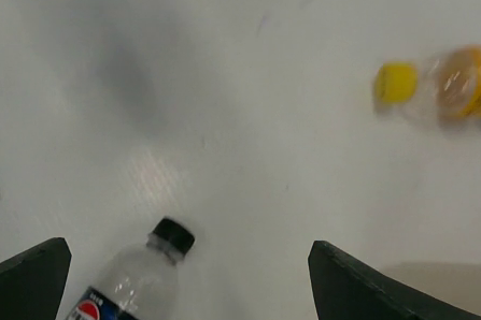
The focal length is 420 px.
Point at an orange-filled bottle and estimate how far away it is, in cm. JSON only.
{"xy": [465, 83], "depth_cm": 32.3}
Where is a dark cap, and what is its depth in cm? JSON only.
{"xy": [170, 231], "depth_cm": 29.9}
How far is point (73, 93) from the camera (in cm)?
32.6
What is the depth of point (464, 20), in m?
0.376
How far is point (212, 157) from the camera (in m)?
0.336
